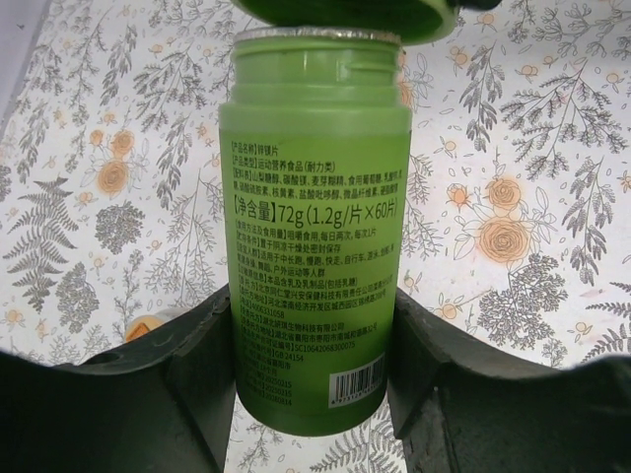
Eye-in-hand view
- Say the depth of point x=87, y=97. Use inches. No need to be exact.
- About 18in.
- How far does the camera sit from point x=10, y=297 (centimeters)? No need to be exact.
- I'd estimate 44cm.
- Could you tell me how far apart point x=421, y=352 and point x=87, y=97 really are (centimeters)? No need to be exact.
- About 52cm, straight-line.
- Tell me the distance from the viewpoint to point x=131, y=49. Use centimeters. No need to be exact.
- I'd say 46cm.
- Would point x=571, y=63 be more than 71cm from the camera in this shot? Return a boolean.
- false
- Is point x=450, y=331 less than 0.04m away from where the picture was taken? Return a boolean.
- false
